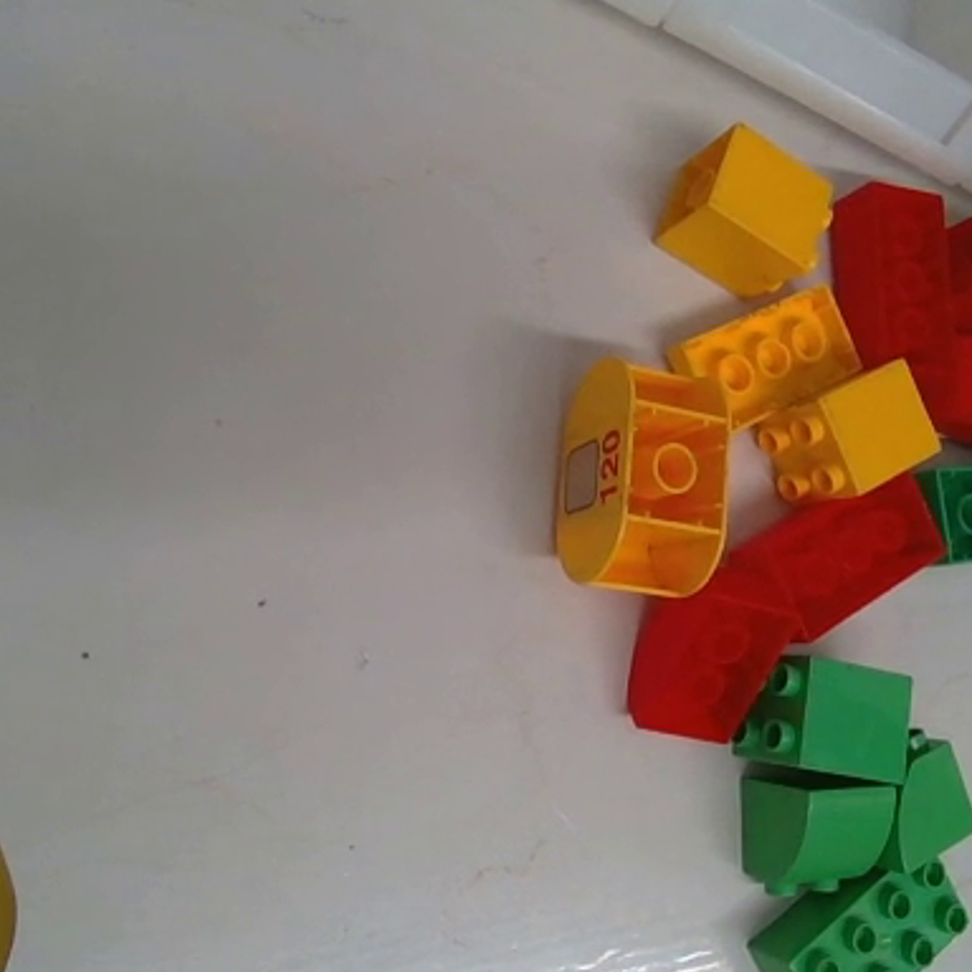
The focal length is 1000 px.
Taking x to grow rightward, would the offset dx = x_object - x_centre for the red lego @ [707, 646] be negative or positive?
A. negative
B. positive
B.
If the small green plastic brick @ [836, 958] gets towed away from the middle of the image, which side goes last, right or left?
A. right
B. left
B.
